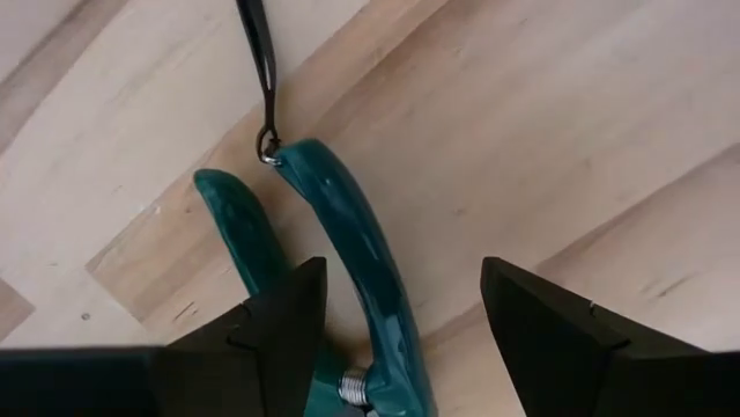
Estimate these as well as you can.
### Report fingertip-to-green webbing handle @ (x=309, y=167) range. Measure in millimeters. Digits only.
43

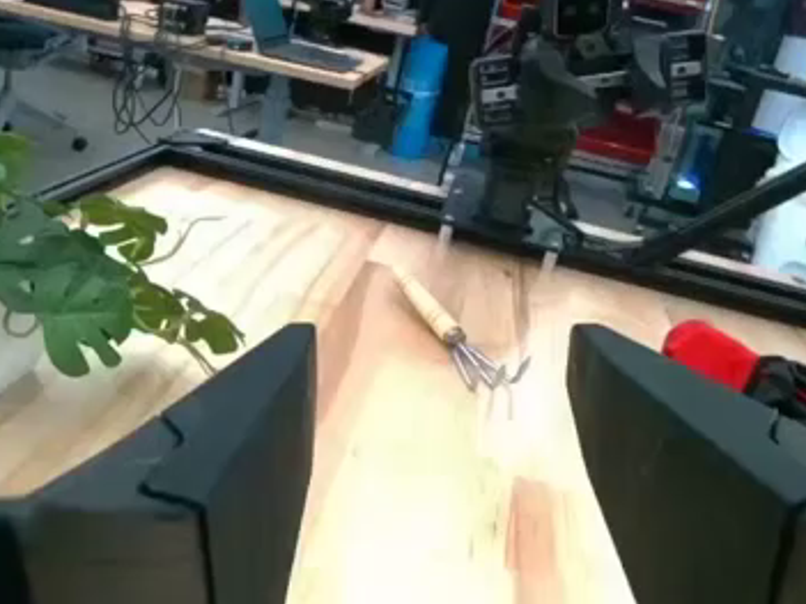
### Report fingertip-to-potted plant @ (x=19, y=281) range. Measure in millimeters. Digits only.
263

